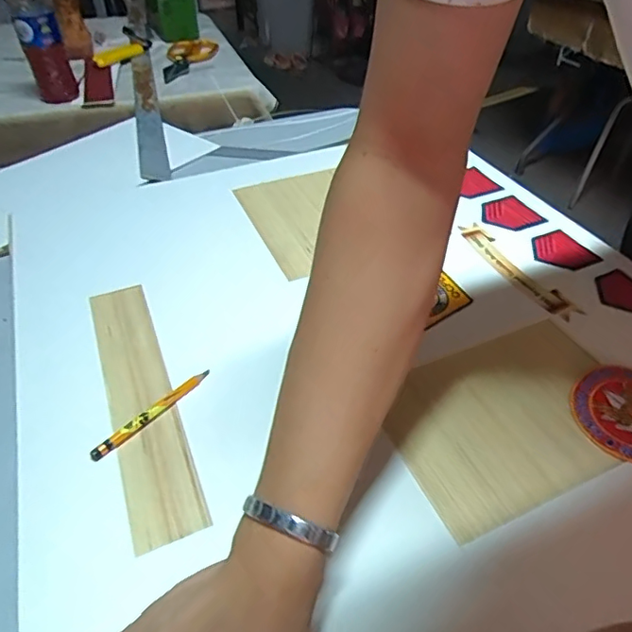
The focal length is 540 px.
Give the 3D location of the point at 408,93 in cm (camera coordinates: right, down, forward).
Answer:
(4.8, -11.6, 27.3)

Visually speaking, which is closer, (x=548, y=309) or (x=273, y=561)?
(x=273, y=561)

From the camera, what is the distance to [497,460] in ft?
1.258

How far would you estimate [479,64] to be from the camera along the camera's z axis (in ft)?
0.872

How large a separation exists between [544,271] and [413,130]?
1.057 ft

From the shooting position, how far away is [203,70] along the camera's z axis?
1.031m

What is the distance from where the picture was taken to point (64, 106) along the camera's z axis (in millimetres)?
896

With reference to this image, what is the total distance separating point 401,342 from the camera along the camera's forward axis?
12.08 inches

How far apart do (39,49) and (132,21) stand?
0.505 meters

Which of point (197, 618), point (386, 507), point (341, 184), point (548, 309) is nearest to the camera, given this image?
point (197, 618)

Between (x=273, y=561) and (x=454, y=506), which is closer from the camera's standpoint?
(x=273, y=561)

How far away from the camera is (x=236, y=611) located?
27.6 cm

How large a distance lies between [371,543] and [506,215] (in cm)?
40.6

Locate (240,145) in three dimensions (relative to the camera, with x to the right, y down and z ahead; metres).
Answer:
(-0.110, -0.249, 0.779)

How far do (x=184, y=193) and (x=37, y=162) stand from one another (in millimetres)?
224

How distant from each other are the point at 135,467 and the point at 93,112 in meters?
0.697

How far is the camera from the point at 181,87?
953 mm

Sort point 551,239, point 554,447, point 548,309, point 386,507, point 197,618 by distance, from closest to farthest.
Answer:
point 197,618, point 386,507, point 554,447, point 548,309, point 551,239

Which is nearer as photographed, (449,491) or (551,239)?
(449,491)

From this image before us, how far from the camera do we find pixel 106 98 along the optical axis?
0.888 meters

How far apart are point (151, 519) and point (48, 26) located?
810 mm

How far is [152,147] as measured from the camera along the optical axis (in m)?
0.773

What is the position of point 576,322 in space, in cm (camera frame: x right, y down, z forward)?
(24.0, 0.6, 48.8)
